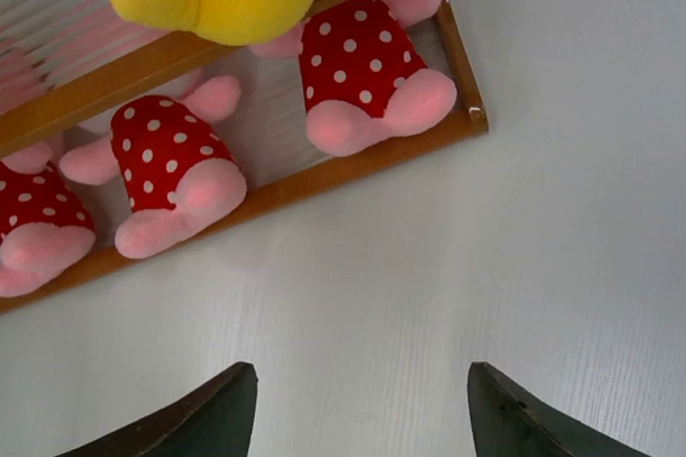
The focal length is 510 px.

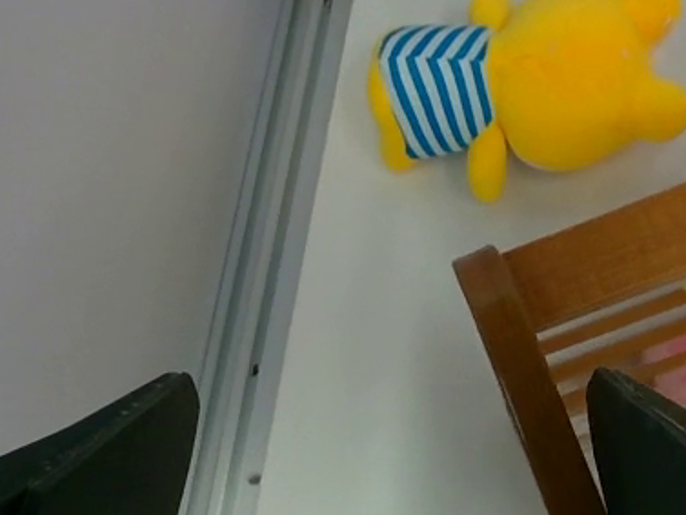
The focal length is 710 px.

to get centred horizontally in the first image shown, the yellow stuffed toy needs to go right.
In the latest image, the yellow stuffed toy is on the right.
